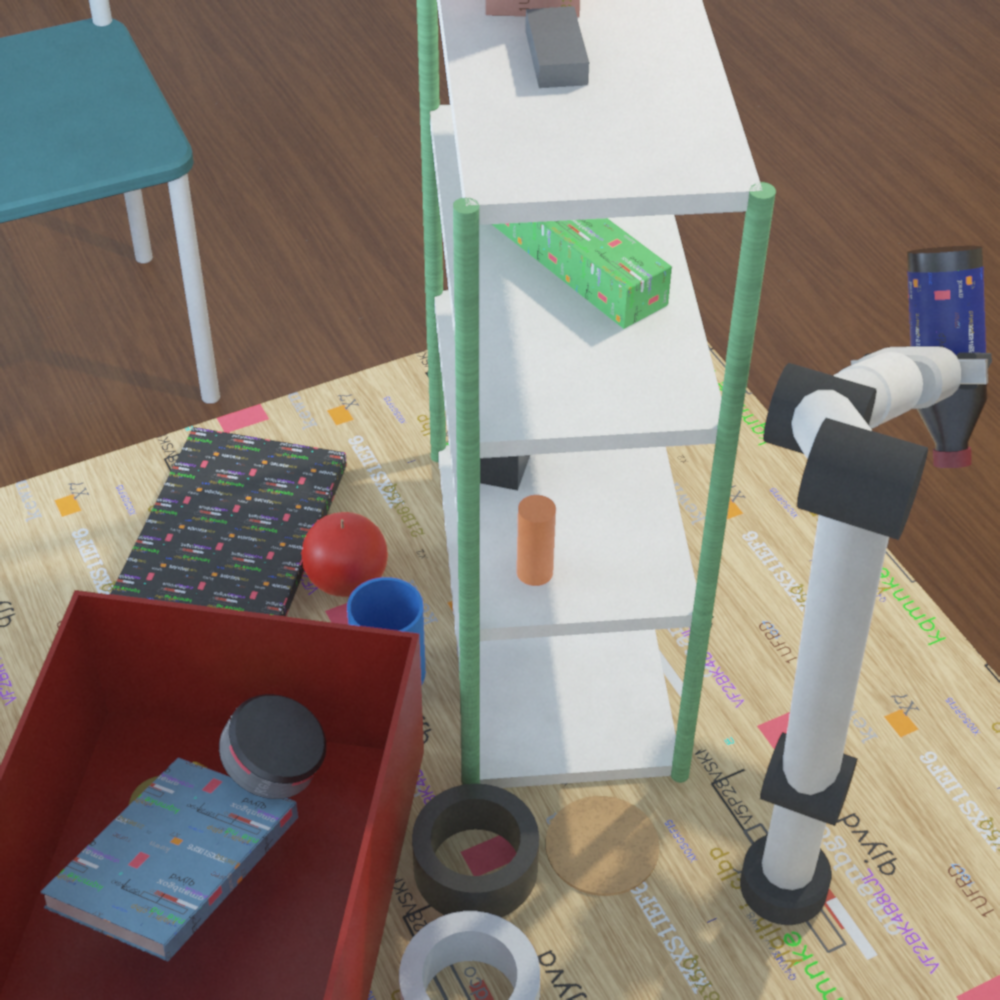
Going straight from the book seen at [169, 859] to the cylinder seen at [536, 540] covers thirty-nine centimetres.
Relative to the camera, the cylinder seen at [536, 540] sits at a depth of one hundred forty-one centimetres.
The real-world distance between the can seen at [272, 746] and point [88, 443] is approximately one hundred thirty-eight centimetres.
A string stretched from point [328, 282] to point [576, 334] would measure one hundred seventy-one centimetres.
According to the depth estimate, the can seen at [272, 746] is one hundred forty-six centimetres from the camera.
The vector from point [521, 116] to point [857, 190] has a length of two hundred thirteen centimetres.
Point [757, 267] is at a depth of one hundred sixteen centimetres.
